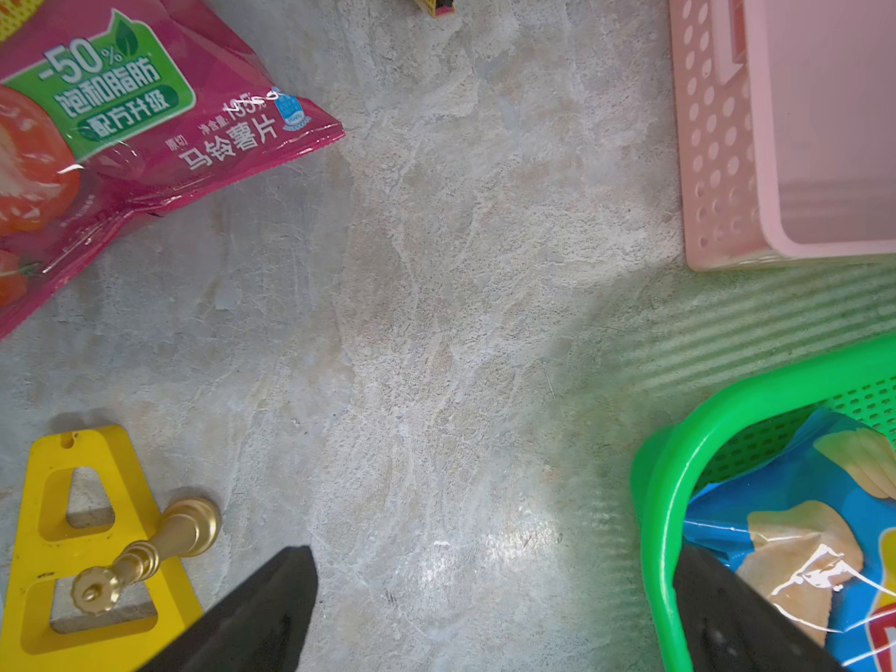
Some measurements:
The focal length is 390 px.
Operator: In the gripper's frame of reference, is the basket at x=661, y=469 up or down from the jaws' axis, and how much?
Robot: 2.9 centimetres down.
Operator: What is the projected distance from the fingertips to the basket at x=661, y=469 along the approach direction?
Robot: 5.7 centimetres.
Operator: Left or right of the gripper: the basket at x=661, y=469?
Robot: Right.
